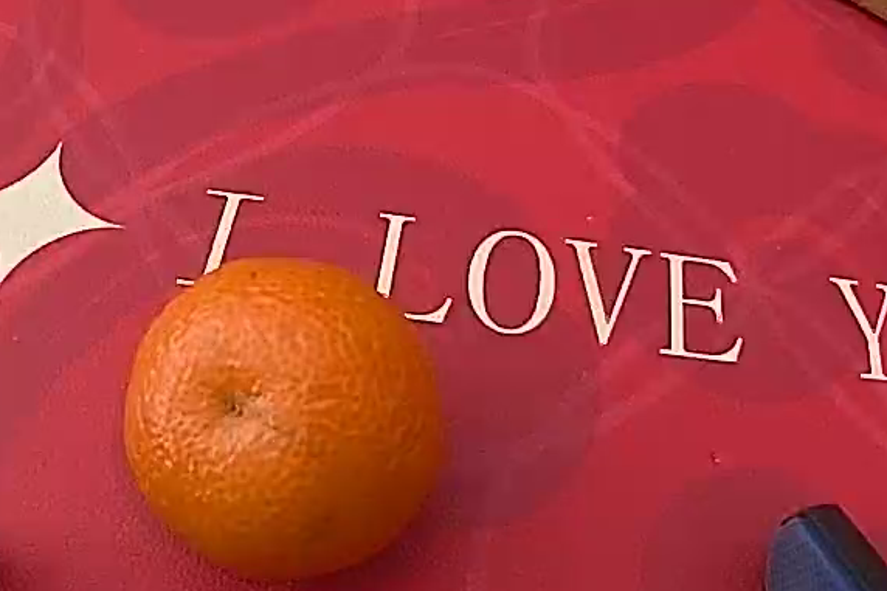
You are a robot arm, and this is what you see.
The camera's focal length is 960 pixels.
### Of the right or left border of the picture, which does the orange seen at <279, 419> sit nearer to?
Left.

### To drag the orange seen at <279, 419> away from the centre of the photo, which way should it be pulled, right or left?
Left.

